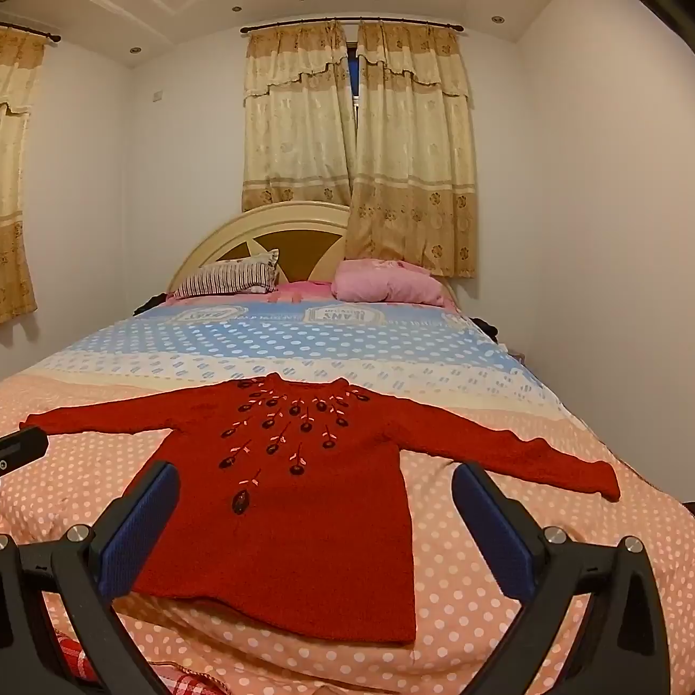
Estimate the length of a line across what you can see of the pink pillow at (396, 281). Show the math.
Actual size ≈ 53.1 cm
Endpoints: (334, 279), (441, 284)
Size in pixels = √((441 - 334)² + (284 - 279)²) = 107 px
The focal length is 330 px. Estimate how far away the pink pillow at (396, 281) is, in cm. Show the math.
Distance = focal length × actual size / size in pixels = 330 × 53.1 / 107 = 163.8 cm
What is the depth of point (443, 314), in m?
1.340
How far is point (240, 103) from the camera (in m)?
1.679
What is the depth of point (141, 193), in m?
2.002
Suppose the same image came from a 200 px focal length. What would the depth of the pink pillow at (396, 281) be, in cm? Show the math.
Distance = focal length × actual size / size in pixels = 200 × 53.1 / 107 = 99.3 cm
